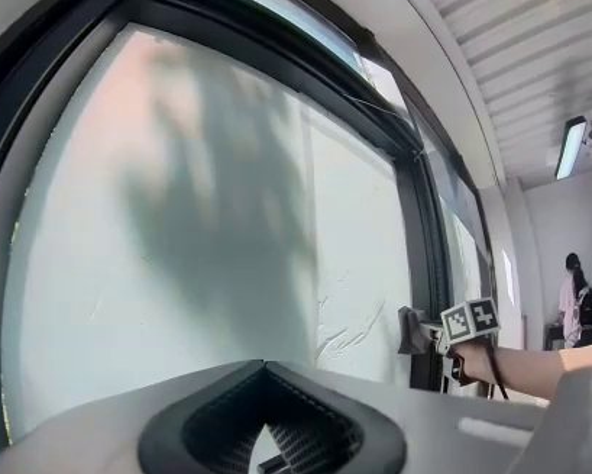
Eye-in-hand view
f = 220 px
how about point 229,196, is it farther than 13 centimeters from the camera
yep

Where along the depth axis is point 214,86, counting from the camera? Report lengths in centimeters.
32.7 centimeters

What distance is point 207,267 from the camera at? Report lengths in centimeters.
25.2 centimeters

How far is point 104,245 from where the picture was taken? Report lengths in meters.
0.181 meters

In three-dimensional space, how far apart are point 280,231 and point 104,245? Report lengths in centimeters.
23.8 centimeters

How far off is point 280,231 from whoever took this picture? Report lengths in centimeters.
33.8 centimeters

